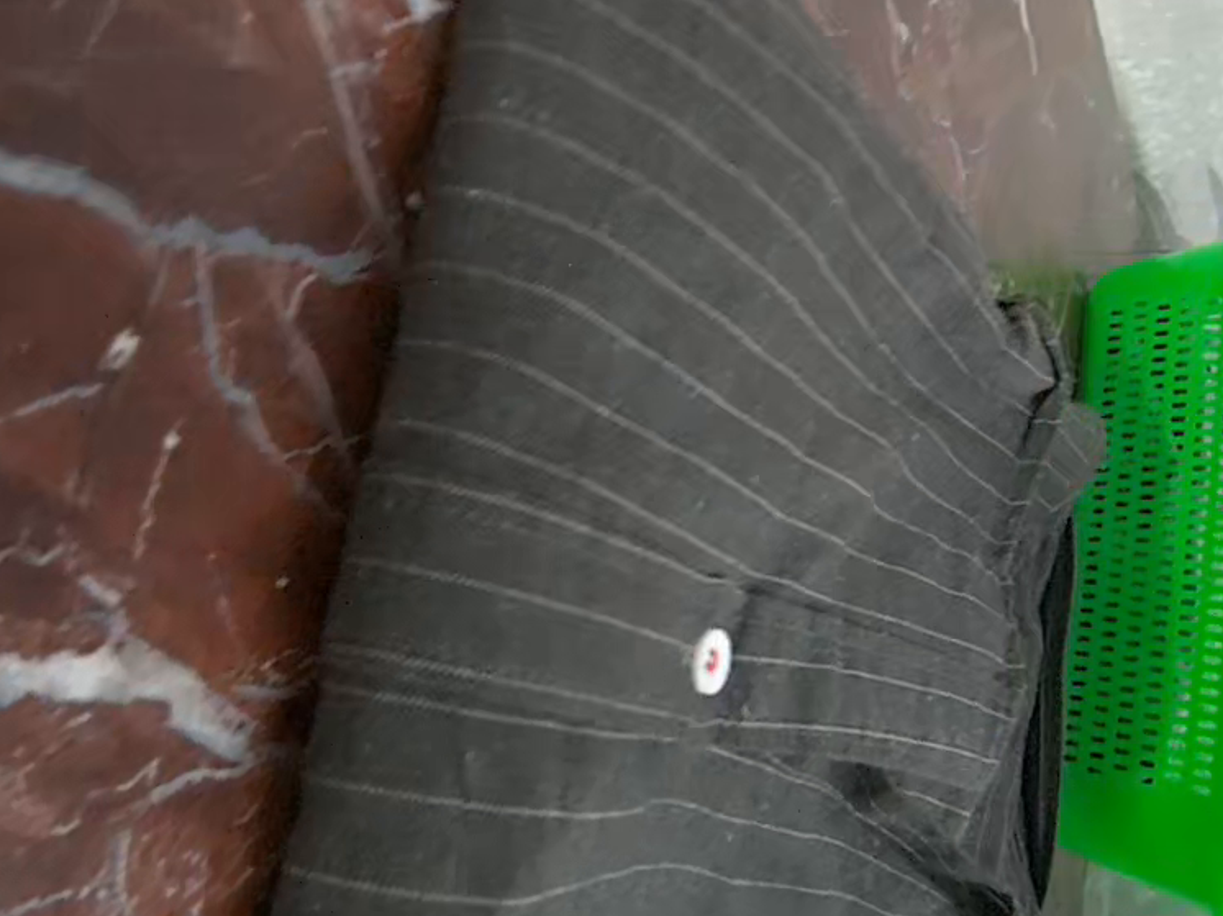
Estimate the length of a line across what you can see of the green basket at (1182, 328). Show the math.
True span: about 31.1 cm
Edges: (1164, 891), (1193, 251)
Span in the image = sqrt((1193 - 1164)^2 + (891 - 251)^2) = 641 px
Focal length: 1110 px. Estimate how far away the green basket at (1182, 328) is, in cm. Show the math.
Depth = focal length * true span / span in the image = 1110 * 31.1 / 641 = 53.9 cm
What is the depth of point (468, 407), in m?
0.164
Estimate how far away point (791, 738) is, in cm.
22.4
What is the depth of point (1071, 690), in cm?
57.4
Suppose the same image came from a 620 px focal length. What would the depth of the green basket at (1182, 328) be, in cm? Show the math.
Depth = focal length * true span / span in the image = 620 * 31.1 / 641 = 30.1 cm
